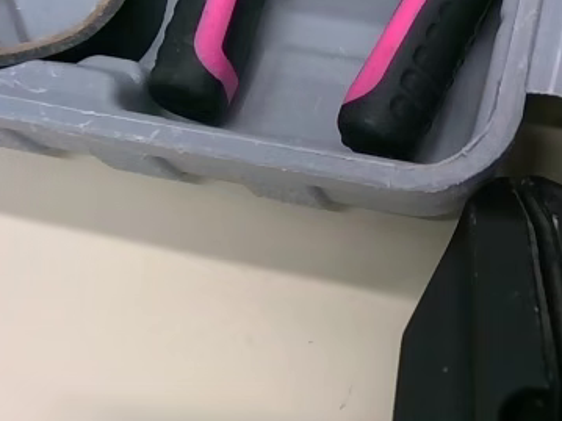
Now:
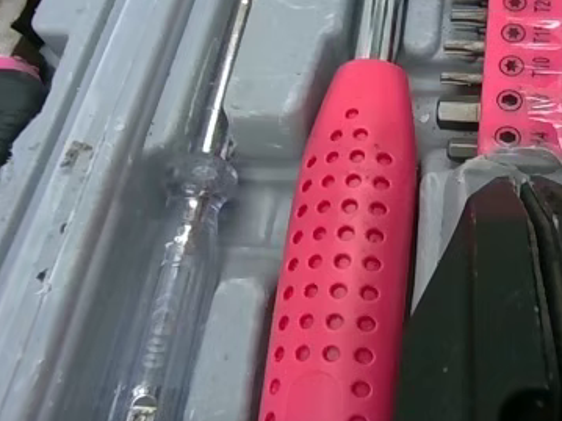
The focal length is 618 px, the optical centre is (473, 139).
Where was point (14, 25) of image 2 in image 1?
out of view
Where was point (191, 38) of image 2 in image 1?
out of view
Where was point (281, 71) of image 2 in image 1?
out of view
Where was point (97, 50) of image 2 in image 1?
out of view
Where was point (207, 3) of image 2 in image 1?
out of view
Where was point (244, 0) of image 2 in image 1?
out of view
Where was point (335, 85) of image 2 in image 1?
out of view
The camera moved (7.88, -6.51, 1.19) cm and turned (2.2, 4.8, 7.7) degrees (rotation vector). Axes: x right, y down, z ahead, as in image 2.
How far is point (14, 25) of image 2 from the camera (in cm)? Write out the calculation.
In image 1: out of view, so can't triangulate
Estimated depth ≈ 12.5 cm
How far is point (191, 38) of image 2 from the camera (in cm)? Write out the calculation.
In image 1: out of view, so can't triangulate
Estimated depth ≈ 12.1 cm
